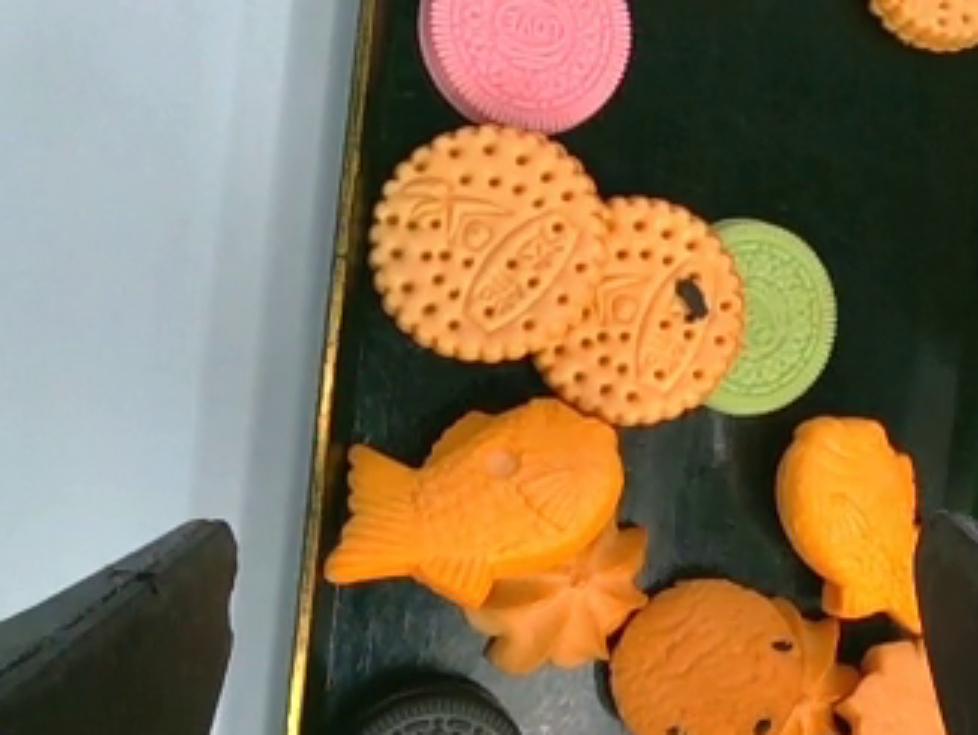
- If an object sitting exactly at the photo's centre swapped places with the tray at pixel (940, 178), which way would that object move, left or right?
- Right.
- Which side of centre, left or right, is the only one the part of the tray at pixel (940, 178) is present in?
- Right.
